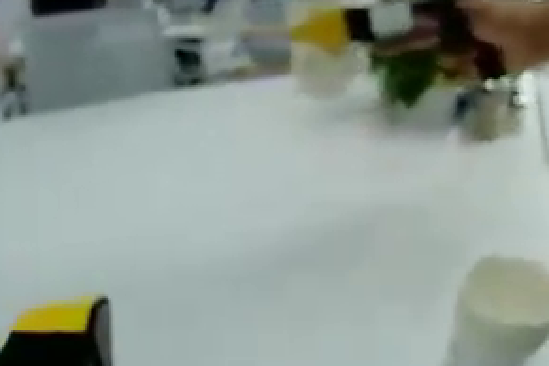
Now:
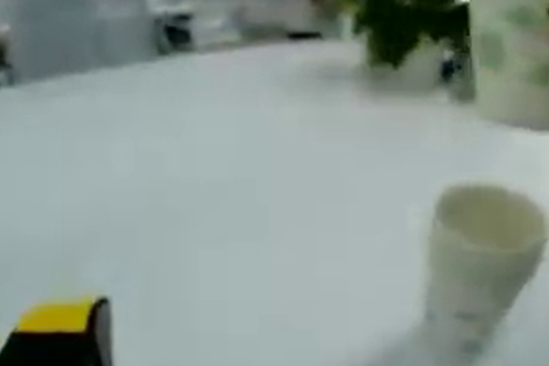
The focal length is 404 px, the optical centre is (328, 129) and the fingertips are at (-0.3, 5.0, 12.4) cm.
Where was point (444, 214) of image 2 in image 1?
[468, 271]
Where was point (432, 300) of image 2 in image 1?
[446, 343]
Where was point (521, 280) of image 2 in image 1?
[534, 347]
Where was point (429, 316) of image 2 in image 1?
[444, 359]
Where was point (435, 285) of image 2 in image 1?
[448, 327]
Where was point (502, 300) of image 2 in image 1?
[515, 364]
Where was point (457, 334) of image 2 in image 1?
out of view
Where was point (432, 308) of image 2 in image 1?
[447, 351]
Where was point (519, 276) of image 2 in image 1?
[532, 345]
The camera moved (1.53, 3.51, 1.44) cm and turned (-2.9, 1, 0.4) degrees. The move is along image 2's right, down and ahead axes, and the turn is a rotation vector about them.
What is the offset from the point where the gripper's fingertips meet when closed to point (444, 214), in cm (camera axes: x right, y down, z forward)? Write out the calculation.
Same point in image 1: (468, 271)
Lens distortion: too large to triangulate
Estimated depth ~ 23.9 cm
Right of the camera ~ 7.2 cm
Down from the camera ~ 5.3 cm
Offset = (right, down, depth) - fingertips = (7.2, 5.3, 23.9) - (-0.3, 5.0, 12.4) = (7.5, 0.3, 11.5) cm
Would the fingertips close on that exact spot? no
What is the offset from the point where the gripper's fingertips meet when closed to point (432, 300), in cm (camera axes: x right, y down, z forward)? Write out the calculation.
Same point in image 1: (446, 343)
Lens distortion: too large to triangulate
Estimated depth ~ 23.7 cm
Right of the camera ~ 6.7 cm
Down from the camera ~ 11.0 cm
Offset = (right, down, depth) - fingertips = (6.7, 11.0, 23.7) - (-0.3, 5.0, 12.4) = (7.0, 6.0, 11.3) cm
Would the fingertips close on that exact spot? no
